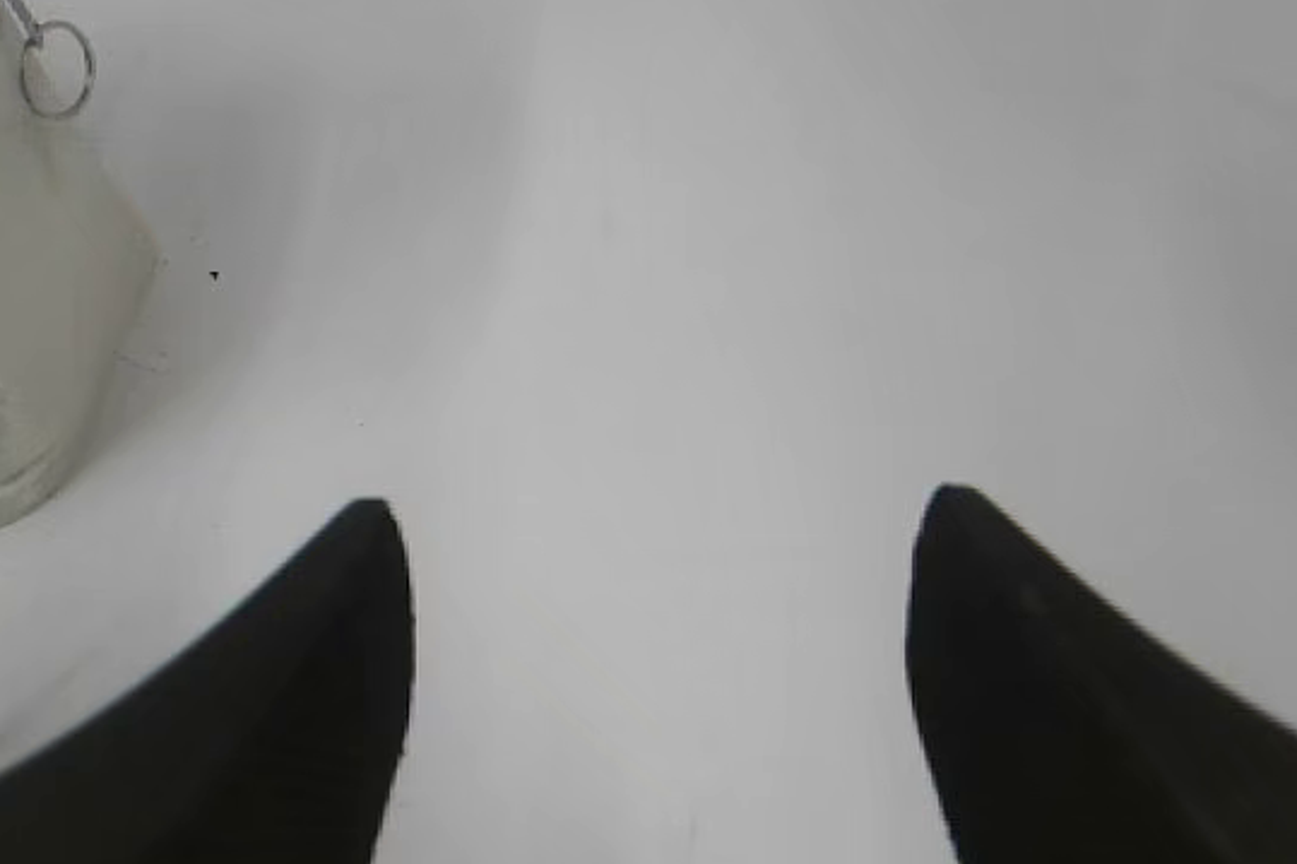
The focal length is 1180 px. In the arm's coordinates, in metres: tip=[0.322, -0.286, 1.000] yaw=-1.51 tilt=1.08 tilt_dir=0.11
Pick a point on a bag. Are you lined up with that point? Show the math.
Bag: pixel (27, 256)
Where the gripper would land if it went straight down: below the image
Offset right in the image ≈ -0.198 m
Offset up in the image ≈ 0.186 m
Image right, in the arm's axes = (cos(yaw), sin(yaw)) = (cos(-1.51), sin(-1.51)) = (0.061, -0.998)
Image up, in the arm's axes = (-sin(yaw), cos(yaw)) = (0.998, 0.061)
Move = offset right × image right + offset up × image up = -0.198 × (0.061, -0.998) + 0.186 × (0.998, 0.061) = (0.174, 0.209) m
Goal = tip + move = (0.322, -0.286) + (0.174, 0.209) = (0.496, -0.077) m
Length of the move = √(0.174² + 0.209²) = 0.272 m
Lined up (within 0.02 m)? 0.272 ≥ 0.02, so no
